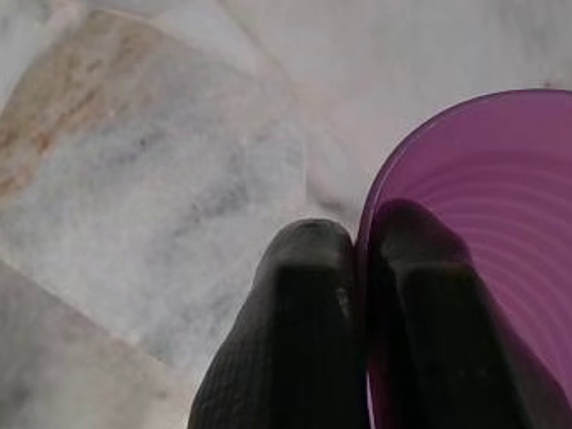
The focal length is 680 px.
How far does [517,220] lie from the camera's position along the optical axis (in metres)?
0.13

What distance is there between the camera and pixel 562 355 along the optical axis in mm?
131

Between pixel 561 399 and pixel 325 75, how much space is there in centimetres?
71.0

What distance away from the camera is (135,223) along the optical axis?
77.2 cm

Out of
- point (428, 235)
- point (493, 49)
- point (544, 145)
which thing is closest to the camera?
point (428, 235)

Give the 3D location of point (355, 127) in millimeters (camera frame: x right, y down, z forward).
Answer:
(77, -96, 735)

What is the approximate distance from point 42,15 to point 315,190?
16.46 inches

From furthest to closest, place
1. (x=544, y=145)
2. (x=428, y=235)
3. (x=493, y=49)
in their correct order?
1. (x=493, y=49)
2. (x=544, y=145)
3. (x=428, y=235)

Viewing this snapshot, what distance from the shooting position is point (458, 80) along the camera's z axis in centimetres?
72.1

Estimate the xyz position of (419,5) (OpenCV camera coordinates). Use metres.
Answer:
(0.151, -0.235, 0.745)

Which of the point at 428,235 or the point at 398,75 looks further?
the point at 398,75

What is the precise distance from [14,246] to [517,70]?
60.9cm

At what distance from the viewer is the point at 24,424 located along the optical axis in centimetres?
77.0

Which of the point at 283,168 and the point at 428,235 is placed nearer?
the point at 428,235

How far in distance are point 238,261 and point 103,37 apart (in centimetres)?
32.7

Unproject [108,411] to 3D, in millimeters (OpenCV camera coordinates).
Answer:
(-194, 216, 750)

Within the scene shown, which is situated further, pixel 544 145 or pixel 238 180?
pixel 238 180

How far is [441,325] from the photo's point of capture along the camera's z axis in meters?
0.07

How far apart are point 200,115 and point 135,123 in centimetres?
8.0

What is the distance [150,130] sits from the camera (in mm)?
785

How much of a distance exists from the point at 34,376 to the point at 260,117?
391 millimetres

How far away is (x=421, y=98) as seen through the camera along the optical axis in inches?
28.60

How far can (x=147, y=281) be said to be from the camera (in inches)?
29.88
